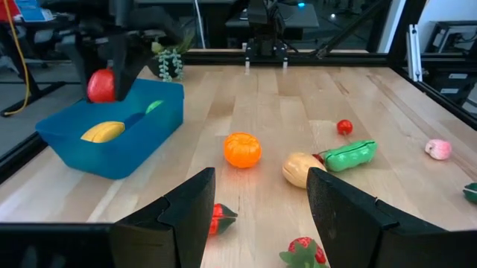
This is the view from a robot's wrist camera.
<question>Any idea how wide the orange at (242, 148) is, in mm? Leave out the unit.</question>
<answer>50</answer>
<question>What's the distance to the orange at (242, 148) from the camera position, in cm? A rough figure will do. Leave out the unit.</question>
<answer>32</answer>
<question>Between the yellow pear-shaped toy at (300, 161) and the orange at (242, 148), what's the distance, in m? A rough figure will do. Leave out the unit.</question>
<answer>0.08</answer>
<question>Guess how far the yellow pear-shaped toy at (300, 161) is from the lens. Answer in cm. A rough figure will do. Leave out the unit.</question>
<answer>29</answer>
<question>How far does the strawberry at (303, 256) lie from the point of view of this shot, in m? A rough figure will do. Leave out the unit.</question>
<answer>0.20</answer>
